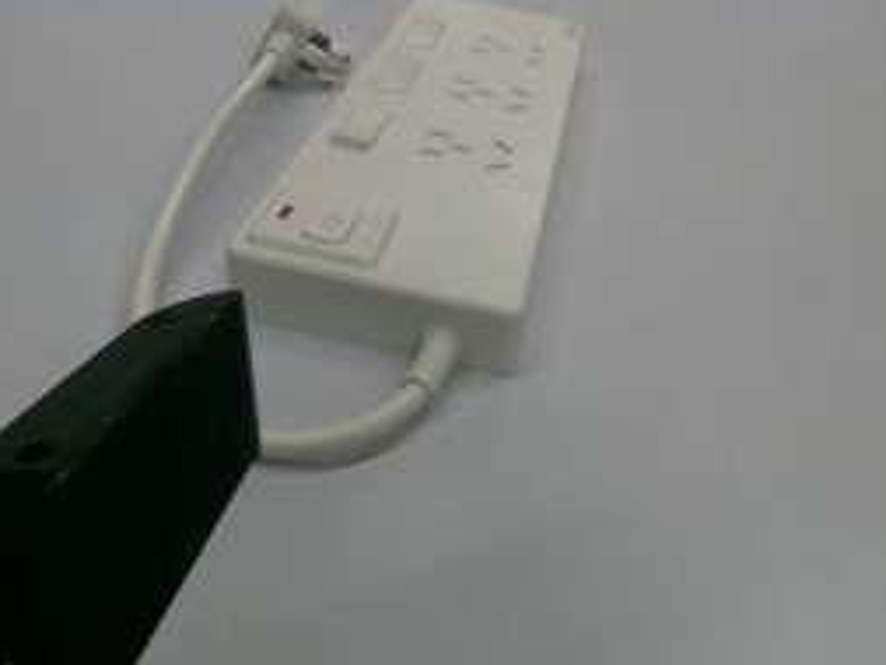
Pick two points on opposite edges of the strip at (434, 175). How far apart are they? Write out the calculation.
True span ≈ 8.5 cm
Edge pixels: (301, 147), (547, 200)
Apparent span = √((547 − 301)² + (200 − 147)²) = 252 px
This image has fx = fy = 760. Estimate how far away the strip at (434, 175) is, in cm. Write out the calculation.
Depth = focal length × true span / apparent span = 760 × 8.5 / 252 = 25.6 cm
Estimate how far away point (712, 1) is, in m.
0.495
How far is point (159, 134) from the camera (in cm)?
29.3
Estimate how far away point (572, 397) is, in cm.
22.2
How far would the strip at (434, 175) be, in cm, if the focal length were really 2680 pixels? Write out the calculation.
Depth = focal length × true span / apparent span = 2680 × 8.5 / 252 = 90.4 cm
